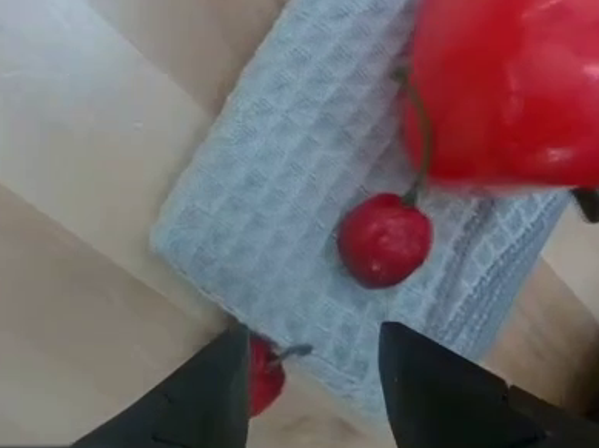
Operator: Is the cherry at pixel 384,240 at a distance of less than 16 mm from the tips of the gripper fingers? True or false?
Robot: false
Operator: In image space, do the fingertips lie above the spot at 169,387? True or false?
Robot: True.
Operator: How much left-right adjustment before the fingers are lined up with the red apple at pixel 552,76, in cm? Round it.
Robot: Approximately 4 cm to the right.
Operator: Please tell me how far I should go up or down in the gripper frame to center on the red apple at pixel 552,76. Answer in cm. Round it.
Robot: Shift 5 cm up.
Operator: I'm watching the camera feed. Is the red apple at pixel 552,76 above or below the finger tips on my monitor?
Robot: The red apple at pixel 552,76 appears above the finger tips in the frame.
